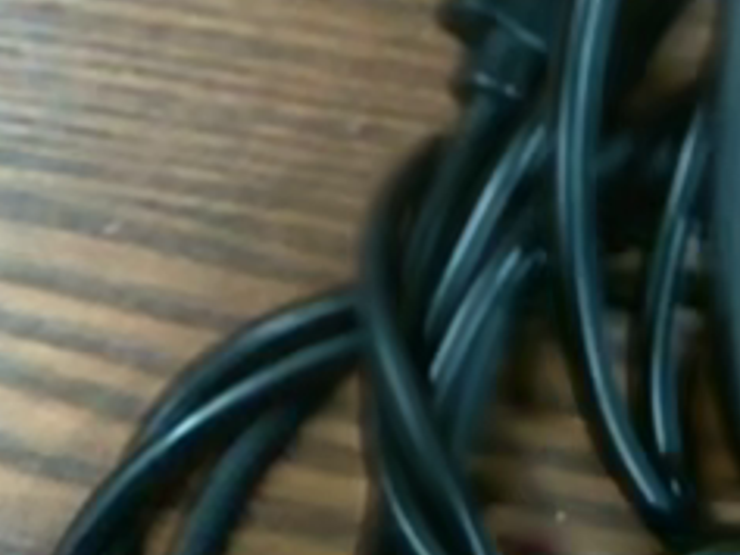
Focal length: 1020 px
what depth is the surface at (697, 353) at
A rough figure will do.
10 centimetres
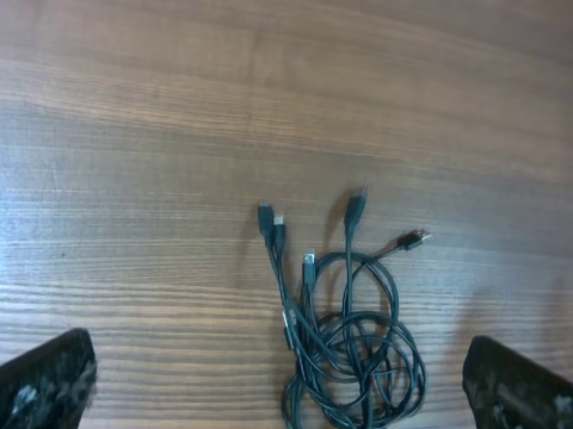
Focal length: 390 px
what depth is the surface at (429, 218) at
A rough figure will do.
36 centimetres
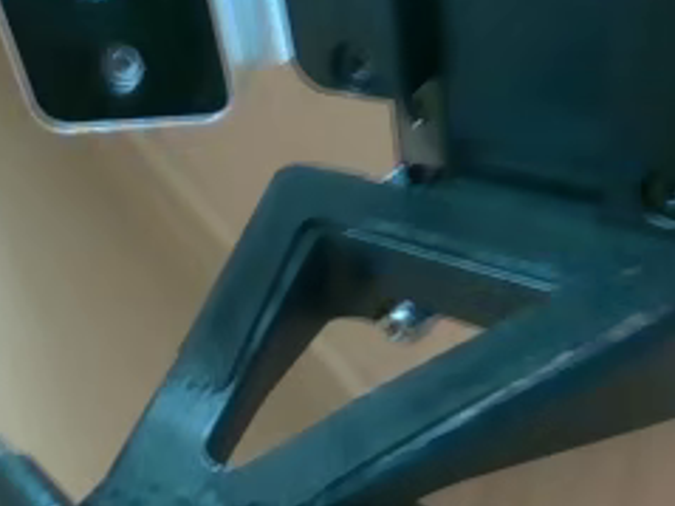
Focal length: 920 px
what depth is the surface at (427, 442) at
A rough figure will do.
10 centimetres
